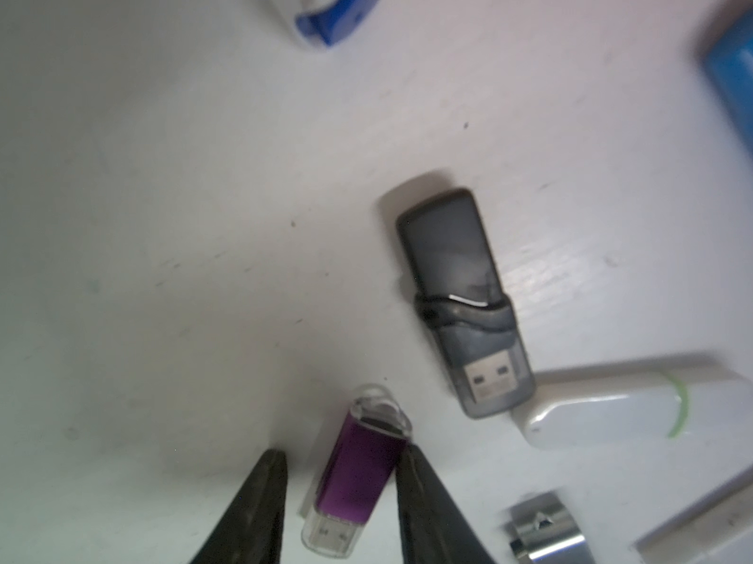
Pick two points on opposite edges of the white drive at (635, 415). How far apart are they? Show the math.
True span ≈ 1.7 cm
Opposite edges: (631, 374), (638, 439)
Span in pixels = √((638 − 631)² + (439 − 374)²) = 65 px
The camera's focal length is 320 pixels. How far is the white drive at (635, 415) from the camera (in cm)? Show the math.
Depth = focal length × true span ÷ span in pixels = 320 × 1.7 ÷ 65 = 8.4 cm
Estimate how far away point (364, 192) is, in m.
0.07
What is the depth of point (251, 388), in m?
0.09
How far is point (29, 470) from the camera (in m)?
0.09
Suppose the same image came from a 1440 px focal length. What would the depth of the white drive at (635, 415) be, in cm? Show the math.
Depth = focal length × true span ÷ span in pixels = 1440 × 1.7 ÷ 65 = 37.7 cm
